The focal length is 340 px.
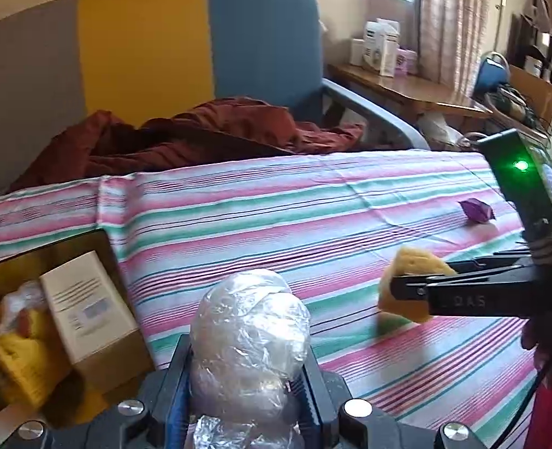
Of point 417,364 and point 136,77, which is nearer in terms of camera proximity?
point 417,364

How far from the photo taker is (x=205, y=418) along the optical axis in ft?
0.291

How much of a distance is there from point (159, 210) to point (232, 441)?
34.7 cm

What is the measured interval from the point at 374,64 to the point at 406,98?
36.6cm

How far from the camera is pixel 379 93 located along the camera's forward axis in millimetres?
1073

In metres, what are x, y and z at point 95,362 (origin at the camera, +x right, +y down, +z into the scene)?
(-0.117, 0.089, 0.183)

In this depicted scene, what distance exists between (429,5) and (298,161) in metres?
1.326

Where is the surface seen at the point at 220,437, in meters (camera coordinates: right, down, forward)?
(-0.015, 0.063, 0.085)

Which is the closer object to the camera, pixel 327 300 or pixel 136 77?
pixel 327 300

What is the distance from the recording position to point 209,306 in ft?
0.379

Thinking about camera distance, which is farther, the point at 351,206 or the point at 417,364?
the point at 351,206

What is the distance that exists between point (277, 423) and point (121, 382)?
0.584ft

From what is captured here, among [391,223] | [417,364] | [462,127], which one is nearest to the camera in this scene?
[417,364]

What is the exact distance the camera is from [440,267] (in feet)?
0.835

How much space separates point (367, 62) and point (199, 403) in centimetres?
145.8

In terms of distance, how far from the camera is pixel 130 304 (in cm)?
21.5

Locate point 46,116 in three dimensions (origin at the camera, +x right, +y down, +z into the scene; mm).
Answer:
(-649, -330, 770)

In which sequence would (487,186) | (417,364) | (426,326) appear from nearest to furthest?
(417,364) < (426,326) < (487,186)

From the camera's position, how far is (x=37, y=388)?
16.4cm

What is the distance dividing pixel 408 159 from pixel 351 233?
0.982 feet

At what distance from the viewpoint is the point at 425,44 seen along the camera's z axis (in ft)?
4.408

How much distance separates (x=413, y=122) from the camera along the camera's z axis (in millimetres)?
1025

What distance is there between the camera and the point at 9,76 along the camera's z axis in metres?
0.676
